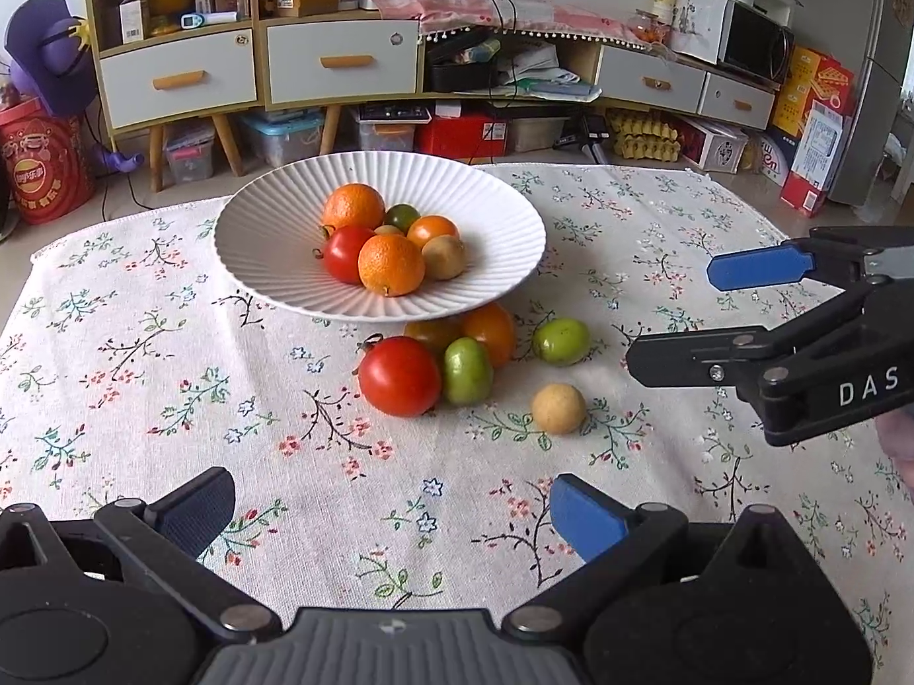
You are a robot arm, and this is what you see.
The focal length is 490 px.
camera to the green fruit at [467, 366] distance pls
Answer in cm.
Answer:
22.6
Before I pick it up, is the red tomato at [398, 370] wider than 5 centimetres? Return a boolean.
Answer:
False
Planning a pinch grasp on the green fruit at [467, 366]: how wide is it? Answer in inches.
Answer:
0.9
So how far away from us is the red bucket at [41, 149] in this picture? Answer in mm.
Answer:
890
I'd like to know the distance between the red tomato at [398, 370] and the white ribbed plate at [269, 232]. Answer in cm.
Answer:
14.4
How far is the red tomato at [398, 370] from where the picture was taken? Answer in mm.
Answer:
221
